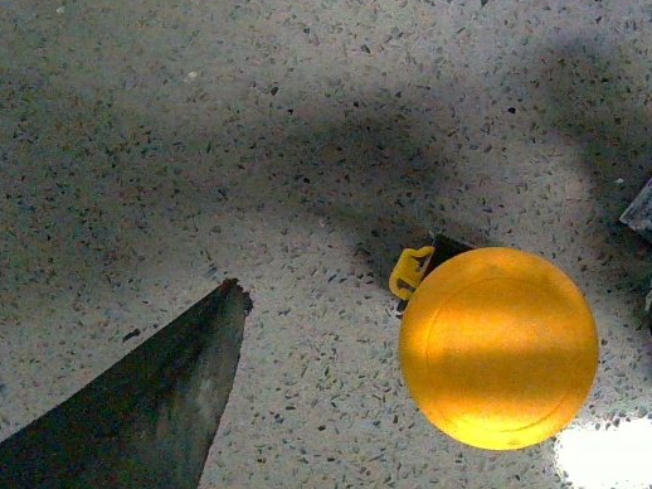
Operator: Would you say the yellow button is wider than 5.5 centimeters? Yes or no?
Robot: no
Operator: Please report the distance between the lens and the yellow button. I need it in cm. Leave out the unit.
Robot: 9.3
